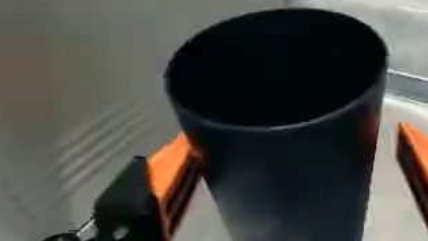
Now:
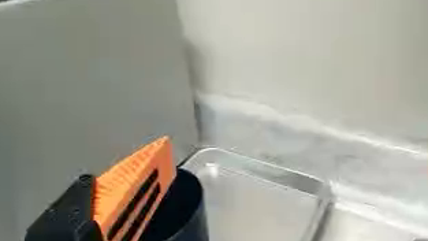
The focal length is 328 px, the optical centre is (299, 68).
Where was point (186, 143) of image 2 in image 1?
hidden
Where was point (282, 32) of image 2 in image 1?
out of view
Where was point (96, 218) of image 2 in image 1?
on the gripper
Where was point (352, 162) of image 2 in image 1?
out of view
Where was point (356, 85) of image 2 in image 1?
out of view
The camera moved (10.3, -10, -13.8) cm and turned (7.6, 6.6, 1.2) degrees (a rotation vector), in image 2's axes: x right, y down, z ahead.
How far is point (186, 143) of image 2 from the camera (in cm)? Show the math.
Match in image 1: hidden, so can't triangulate
Depth by eye ≈ 51.4 cm
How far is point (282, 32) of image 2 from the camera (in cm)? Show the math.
Match in image 1: out of view, so can't triangulate
Depth by eye ≈ 48.0 cm
